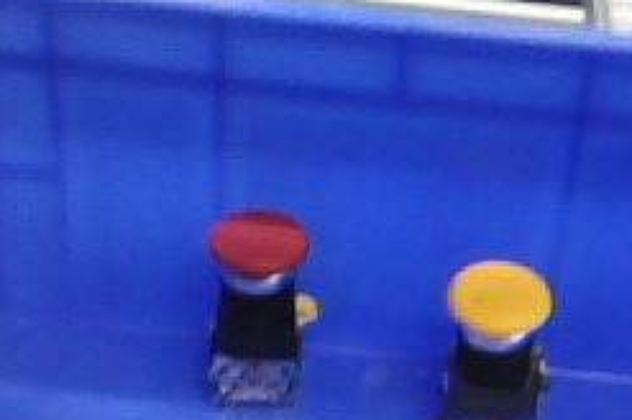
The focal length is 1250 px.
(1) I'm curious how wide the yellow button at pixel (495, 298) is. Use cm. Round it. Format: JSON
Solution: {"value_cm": 4}
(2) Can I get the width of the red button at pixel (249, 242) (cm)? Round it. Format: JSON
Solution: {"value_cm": 4}
